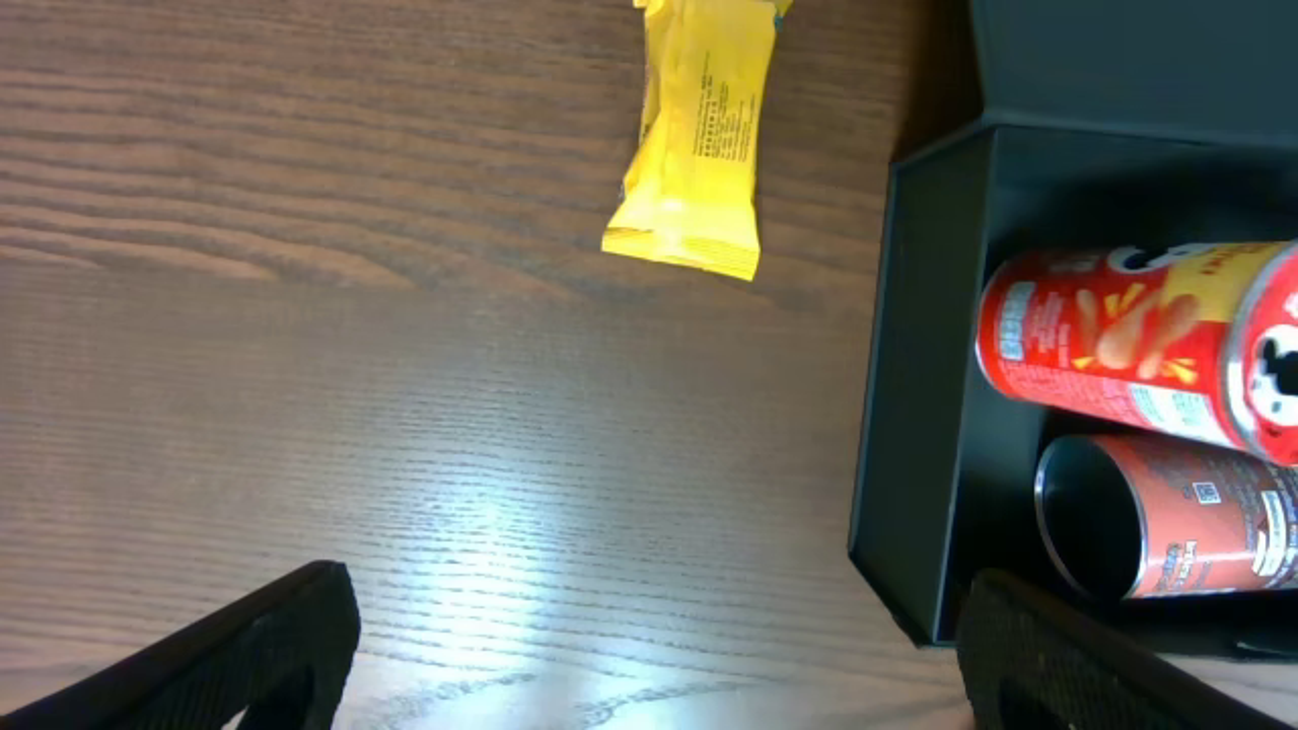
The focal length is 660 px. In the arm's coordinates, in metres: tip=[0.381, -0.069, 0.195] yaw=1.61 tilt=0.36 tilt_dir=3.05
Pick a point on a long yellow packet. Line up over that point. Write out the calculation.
Long yellow packet: pixel (682, 222)
Where the gripper would land: (630, 397)
Offset right in the picture ≈ 0.020 m
Offset up in the picture ≈ 0.075 m
Picture right, in the arm's axes = (cos(yaw), sin(yaw)) = (cos(1.61), sin(1.61)) = (-0.039, 0.999)
Picture up, in the arm's axes = (-sin(yaw), cos(yaw)) = (-0.999, -0.039)
Move = offset right × picture right + offset up × picture up = 0.020 × (-0.039, 0.999) + 0.075 × (-0.999, -0.039) = (-0.076, 0.017) m
Goal = tip + move = (0.381, -0.069) + (-0.076, 0.017) = (0.305, -0.052) m
Length of the move = √((-0.076)² + 0.017²) = 0.078 m
Lined up before the move (within 0.02 m)? 0.078 ≥ 0.02, so no
